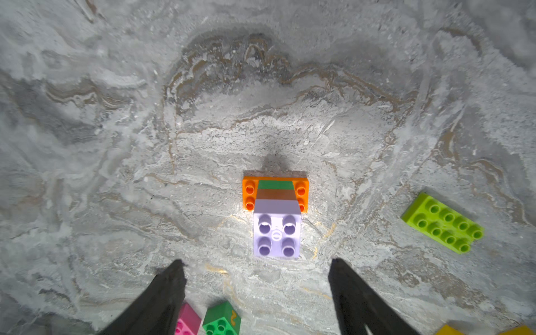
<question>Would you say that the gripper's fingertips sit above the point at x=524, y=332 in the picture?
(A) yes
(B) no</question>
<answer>A</answer>
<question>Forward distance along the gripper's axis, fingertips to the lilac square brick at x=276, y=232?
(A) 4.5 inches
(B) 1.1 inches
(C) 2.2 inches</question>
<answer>B</answer>
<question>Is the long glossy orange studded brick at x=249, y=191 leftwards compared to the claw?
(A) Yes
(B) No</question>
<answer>A</answer>
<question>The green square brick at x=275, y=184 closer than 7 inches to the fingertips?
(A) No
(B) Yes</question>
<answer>B</answer>
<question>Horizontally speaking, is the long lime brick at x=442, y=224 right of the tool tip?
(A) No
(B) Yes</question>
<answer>B</answer>
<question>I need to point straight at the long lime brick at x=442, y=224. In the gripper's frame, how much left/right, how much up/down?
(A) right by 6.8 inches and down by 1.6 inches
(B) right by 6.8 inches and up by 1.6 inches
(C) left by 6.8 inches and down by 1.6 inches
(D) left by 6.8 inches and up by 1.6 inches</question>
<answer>A</answer>
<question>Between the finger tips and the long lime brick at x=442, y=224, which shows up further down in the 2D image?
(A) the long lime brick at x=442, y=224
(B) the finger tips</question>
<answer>B</answer>
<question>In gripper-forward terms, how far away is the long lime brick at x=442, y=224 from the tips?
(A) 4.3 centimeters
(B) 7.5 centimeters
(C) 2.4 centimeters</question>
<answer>B</answer>
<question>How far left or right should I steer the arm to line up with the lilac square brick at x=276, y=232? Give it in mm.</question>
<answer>right by 10 millimeters</answer>
